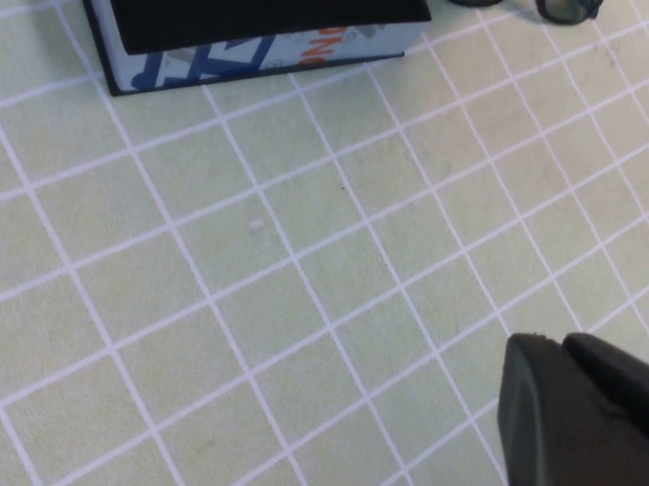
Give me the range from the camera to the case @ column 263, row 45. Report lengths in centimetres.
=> 29.8 cm
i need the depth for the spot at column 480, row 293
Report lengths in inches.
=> 13.6 in
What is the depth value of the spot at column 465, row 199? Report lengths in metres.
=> 0.356 m
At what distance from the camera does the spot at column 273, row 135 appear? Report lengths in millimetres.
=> 321 mm
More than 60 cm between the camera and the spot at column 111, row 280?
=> No
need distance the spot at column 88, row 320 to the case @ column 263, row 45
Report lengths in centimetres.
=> 15.3 cm
